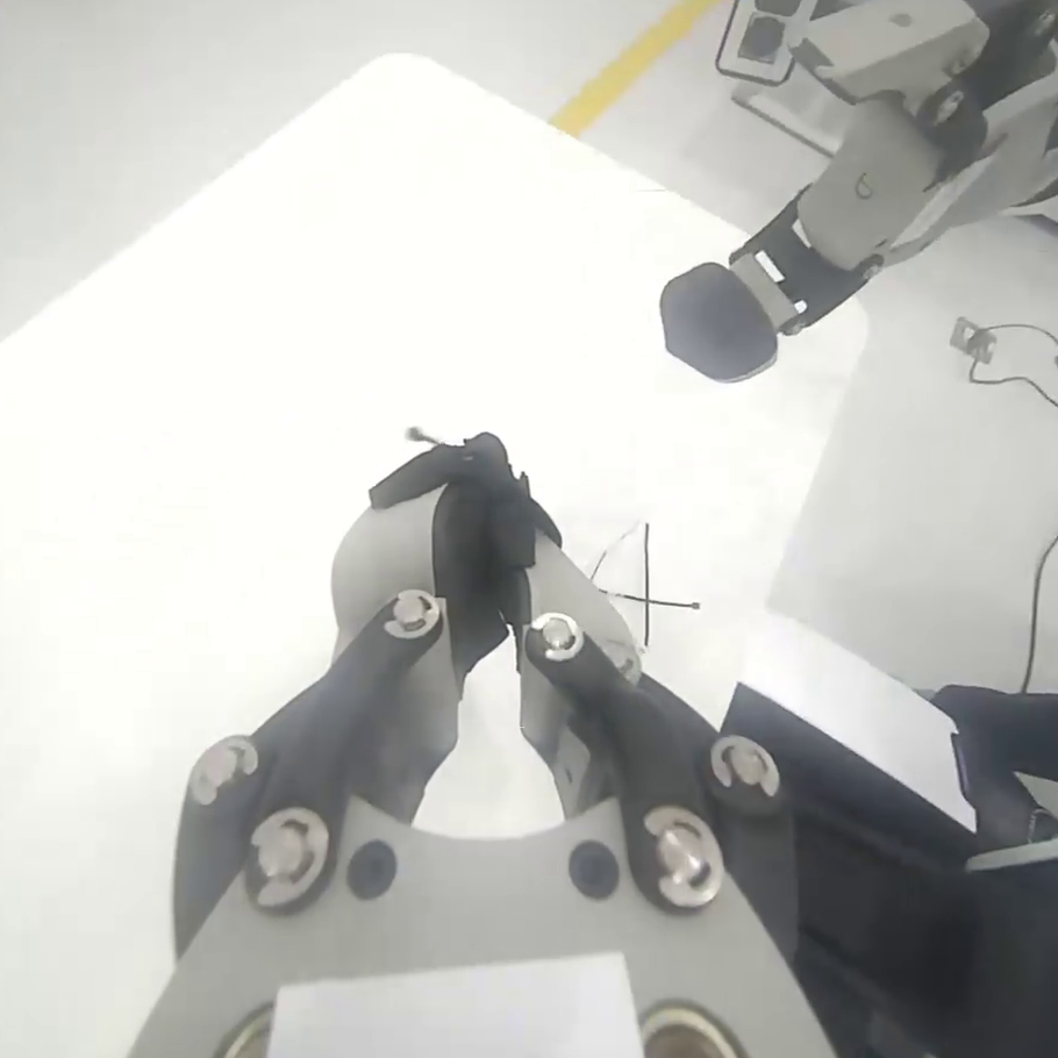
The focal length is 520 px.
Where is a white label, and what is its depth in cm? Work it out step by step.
Location: (452, 1035)
Endpoints: (269, 1035), (640, 1035)
Size in pixels = 640 - 269 = 371 px
Physical size ≈ 3.4 cm
Depth = focal length · physical size / size in pixels = 520 · 3.4 / 371 = 4.8 cm
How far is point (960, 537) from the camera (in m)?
1.244
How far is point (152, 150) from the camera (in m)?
1.327
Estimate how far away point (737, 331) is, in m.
0.217
